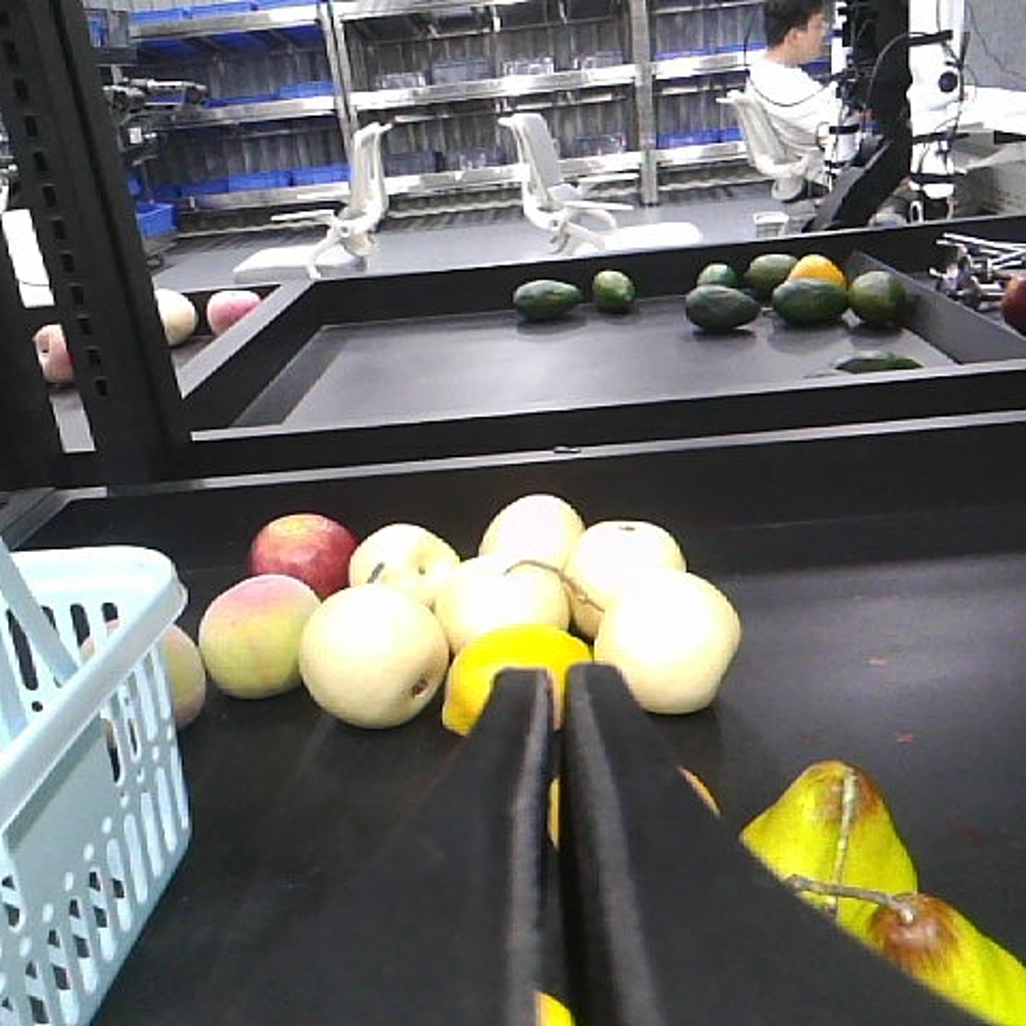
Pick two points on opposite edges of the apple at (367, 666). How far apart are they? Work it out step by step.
Actual size ≈ 8.0 cm
Edges: (341, 719), (404, 593)
Size in the image = √((404 − 341)² + (719 − 593)²) = 141 px
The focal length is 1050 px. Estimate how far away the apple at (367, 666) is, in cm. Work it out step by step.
Depth = focal length × actual size / size in the image = 1050 × 8.0 / 141 = 59.6 cm
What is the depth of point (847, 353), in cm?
122.8
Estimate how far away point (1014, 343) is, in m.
1.04
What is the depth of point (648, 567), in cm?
65.8
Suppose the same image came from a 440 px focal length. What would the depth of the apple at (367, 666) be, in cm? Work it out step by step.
Depth = focal length × actual size / size in the image = 440 × 8.0 / 141 = 25.0 cm
